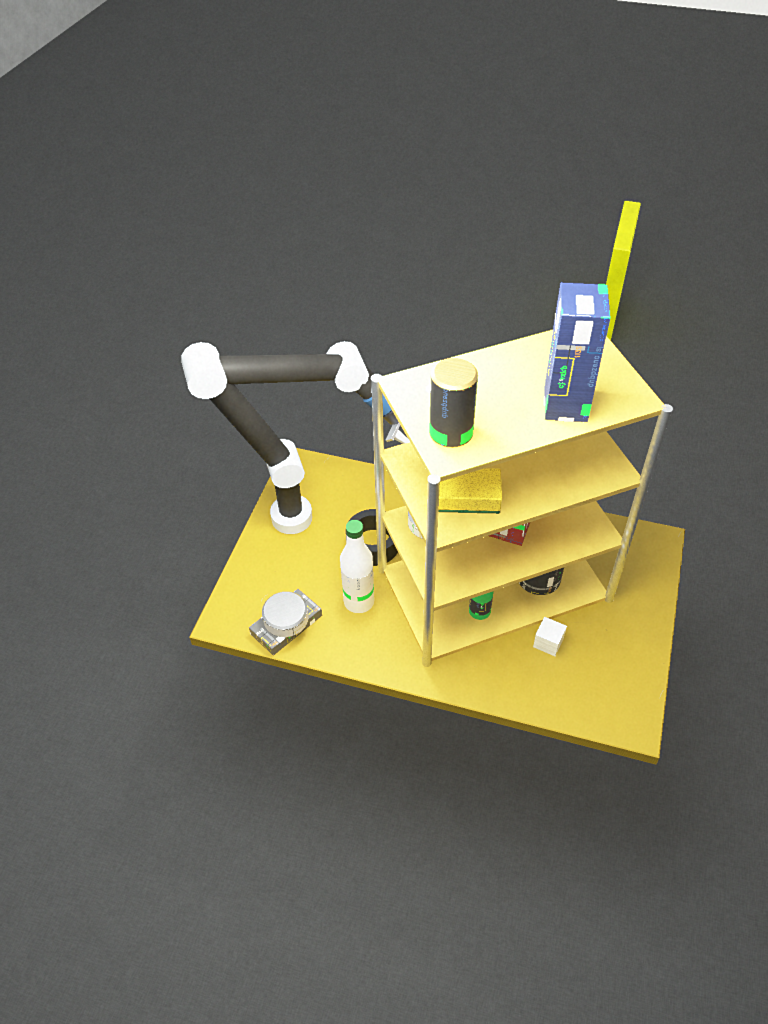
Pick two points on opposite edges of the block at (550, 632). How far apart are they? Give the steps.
True span ≈ 6.0 cm
Opposite edges: (543, 651), (555, 622)
Span in pixels = √((555 − 543)² + (651 − 622)²) = 31 px
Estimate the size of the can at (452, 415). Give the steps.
True span ≈ 13.1 cm
Opposite edges: (452, 447), (454, 358)
Span in pixels = √((454 − 452)² + (447 − 358)²) = 89 px
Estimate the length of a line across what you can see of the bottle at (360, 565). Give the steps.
True span ≈ 5.7 cm
Opposite edges: (341, 567), (372, 565)
Span in pixels = √((372 − 341)² + (567 − 565)²) = 31 px
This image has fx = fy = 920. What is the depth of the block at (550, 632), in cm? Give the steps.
Depth = focal length × true span ÷ span in pixels = 920 × 6.0 ÷ 31 = 178.1 cm
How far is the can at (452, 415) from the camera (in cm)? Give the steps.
Depth = focal length × true span ÷ span in pixels = 920 × 13.1 ÷ 89 = 135.4 cm
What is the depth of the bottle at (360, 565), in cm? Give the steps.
Depth = focal length × true span ÷ span in pixels = 920 × 5.7 ÷ 31 = 169.2 cm
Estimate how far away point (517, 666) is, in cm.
170.3
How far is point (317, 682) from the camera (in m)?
2.422
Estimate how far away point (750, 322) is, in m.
3.331
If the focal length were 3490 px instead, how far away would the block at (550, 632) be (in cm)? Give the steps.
Depth = focal length × true span ÷ span in pixels = 3490 × 6.0 ÷ 31 = 675.5 cm
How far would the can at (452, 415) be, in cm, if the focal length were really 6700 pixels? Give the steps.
Depth = focal length × true span ÷ span in pixels = 6700 × 13.1 ÷ 89 = 986.2 cm
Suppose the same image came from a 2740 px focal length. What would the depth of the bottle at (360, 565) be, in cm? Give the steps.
Depth = focal length × true span ÷ span in pixels = 2740 × 5.7 ÷ 31 = 503.8 cm
